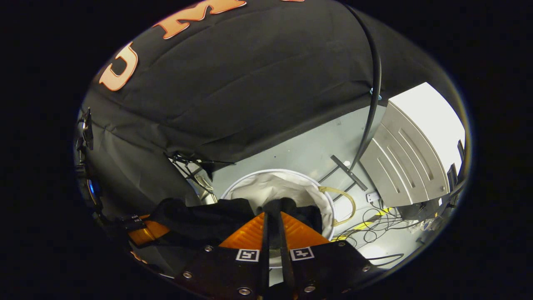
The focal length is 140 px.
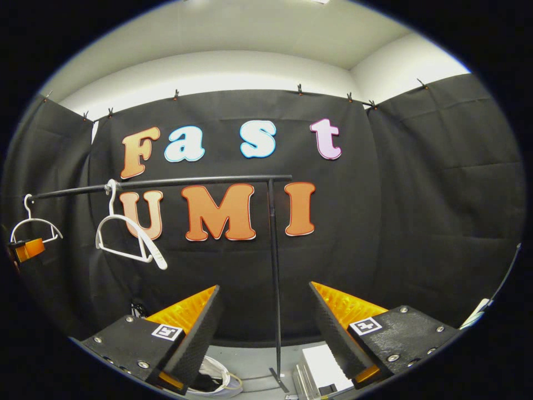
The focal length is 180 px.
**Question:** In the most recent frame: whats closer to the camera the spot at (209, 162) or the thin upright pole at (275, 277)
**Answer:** the thin upright pole at (275, 277)

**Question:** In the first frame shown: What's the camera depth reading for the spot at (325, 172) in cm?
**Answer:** 84.9 cm

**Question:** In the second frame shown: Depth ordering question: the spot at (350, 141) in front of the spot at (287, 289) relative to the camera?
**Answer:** no

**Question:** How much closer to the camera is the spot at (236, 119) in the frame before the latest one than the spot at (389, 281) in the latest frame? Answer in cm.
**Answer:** 19.4 cm

